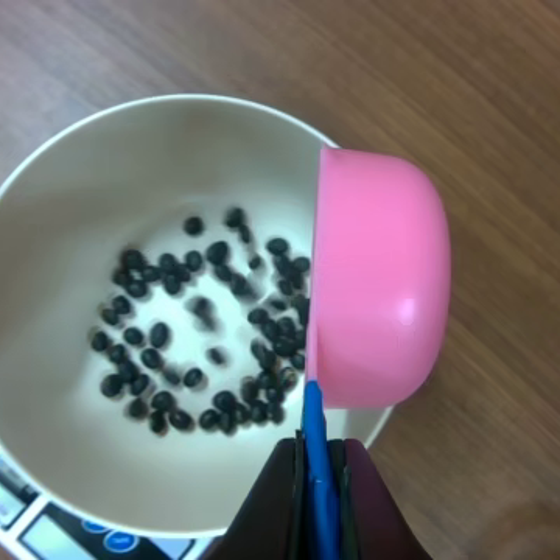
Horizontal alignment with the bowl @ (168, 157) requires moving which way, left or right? left
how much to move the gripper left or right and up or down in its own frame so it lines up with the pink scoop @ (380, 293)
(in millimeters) right 12, then up 26
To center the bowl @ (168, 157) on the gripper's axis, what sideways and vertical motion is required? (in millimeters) left 70, then up 26
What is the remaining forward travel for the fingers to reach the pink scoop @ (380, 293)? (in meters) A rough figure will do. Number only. 0.02
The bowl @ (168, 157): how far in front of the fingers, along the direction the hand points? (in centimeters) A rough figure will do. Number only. 16
